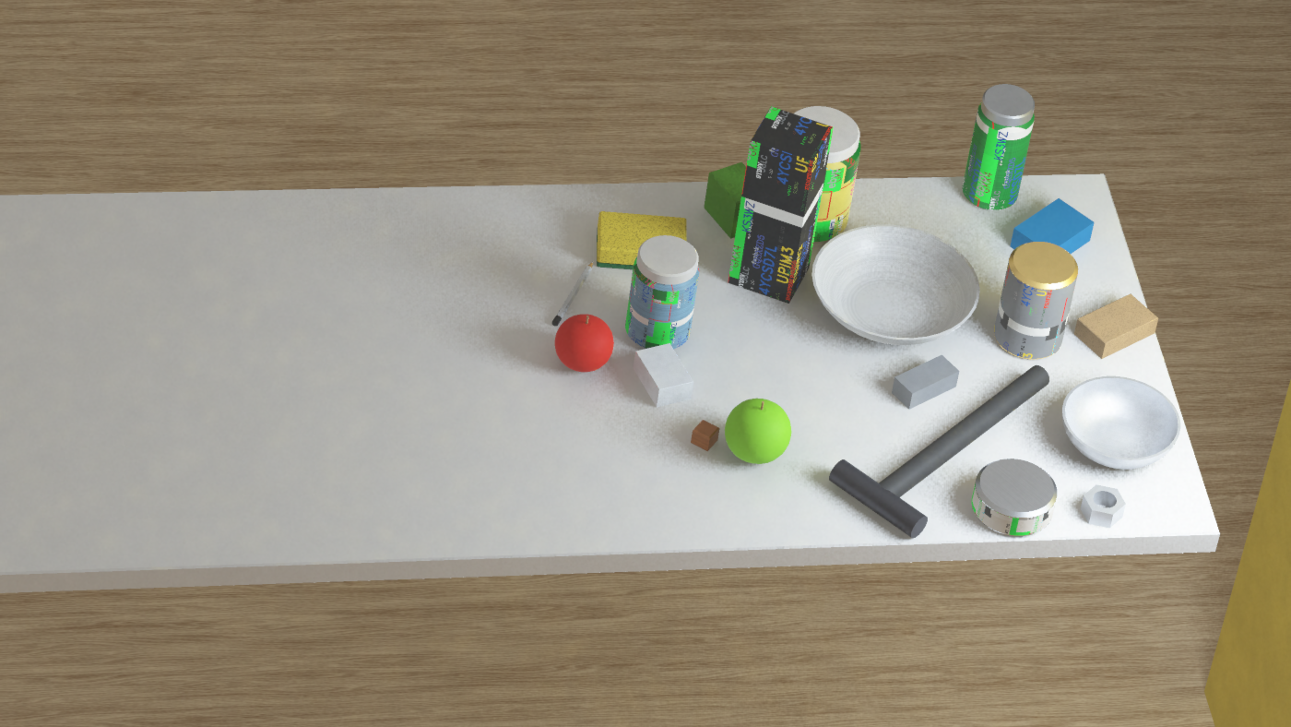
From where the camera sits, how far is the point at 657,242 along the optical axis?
484.9 cm

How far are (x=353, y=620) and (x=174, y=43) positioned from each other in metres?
1.125

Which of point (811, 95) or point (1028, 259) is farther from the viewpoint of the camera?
point (811, 95)

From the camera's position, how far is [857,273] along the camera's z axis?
4999 millimetres

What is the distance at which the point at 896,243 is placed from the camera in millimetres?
5014

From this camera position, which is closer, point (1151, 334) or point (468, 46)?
point (1151, 334)

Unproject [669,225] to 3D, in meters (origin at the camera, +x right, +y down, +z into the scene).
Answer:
(0.026, -0.148, 4.995)

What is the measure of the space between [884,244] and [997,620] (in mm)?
1012

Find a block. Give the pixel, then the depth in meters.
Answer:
(1055, 227), 5.059 meters

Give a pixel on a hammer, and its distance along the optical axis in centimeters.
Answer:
(933, 456), 478.6 centimeters

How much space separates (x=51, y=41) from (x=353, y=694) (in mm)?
1284

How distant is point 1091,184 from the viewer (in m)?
5.160

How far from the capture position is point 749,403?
4.761 m

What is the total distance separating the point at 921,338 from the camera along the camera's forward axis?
488.7cm

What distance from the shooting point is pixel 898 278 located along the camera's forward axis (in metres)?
5.007

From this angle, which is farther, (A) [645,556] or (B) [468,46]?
(B) [468,46]

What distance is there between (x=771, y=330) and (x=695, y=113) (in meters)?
1.650

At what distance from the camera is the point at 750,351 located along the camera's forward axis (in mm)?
4906

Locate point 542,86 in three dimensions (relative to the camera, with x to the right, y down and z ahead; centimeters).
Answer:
(-14.5, -39.2, 656.0)
